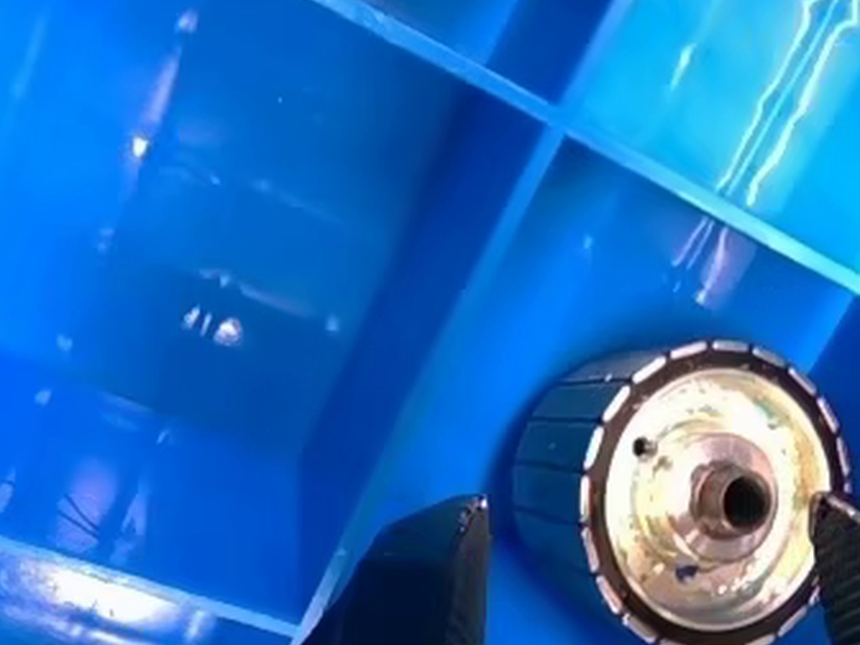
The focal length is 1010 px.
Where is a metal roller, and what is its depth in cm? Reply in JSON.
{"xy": [679, 500], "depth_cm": 12.3}
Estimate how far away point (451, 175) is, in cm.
11.6
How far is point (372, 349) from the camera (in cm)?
12.1
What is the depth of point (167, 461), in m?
0.119
